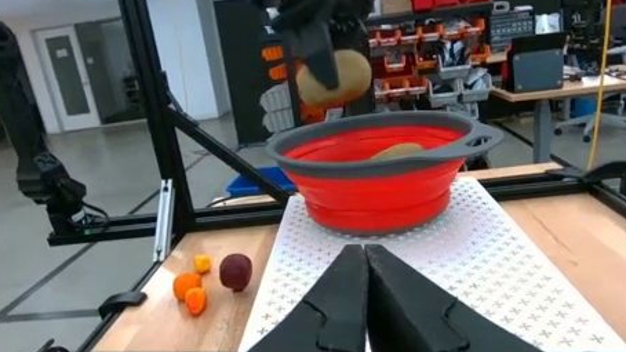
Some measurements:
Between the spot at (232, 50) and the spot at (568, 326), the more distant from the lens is the spot at (232, 50).
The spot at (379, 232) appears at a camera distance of 38.8cm.
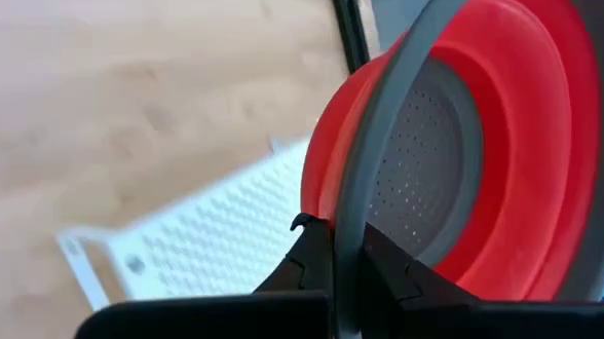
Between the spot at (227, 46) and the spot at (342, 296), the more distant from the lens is the spot at (227, 46).
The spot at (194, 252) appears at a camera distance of 27.3cm.
